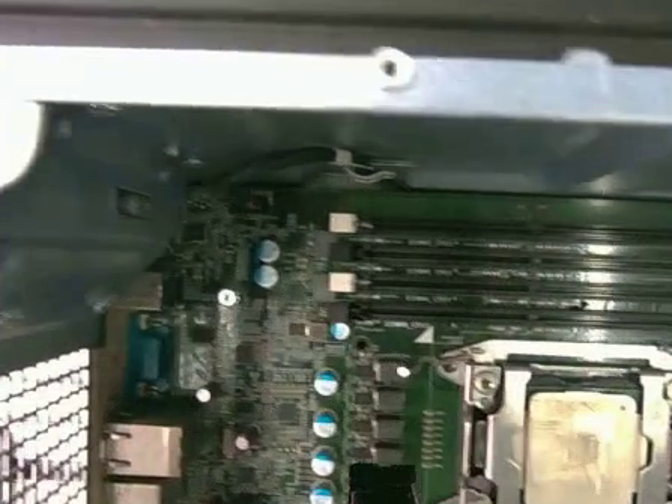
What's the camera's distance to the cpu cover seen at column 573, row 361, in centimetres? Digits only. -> 21.4
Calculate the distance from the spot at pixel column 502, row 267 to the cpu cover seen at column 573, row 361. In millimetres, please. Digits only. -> 43
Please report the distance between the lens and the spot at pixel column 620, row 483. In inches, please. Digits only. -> 8.2
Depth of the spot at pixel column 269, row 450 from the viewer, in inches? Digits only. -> 8.6
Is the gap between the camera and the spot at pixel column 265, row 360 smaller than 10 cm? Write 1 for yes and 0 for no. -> 0
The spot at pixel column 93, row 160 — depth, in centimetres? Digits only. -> 11.5
